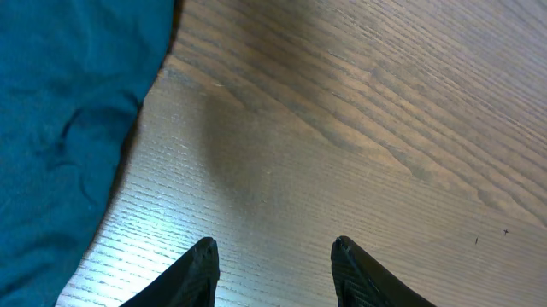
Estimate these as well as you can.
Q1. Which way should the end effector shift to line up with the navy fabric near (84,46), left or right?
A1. Left.

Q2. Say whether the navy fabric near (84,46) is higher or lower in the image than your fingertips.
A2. Higher.

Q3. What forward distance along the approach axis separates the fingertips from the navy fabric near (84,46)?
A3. ~10.3 centimeters.

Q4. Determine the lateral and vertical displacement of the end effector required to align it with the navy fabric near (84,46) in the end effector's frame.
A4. 11.3 centimeters to the left, then 5.8 centimeters up.

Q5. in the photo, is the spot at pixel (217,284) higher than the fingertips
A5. No.

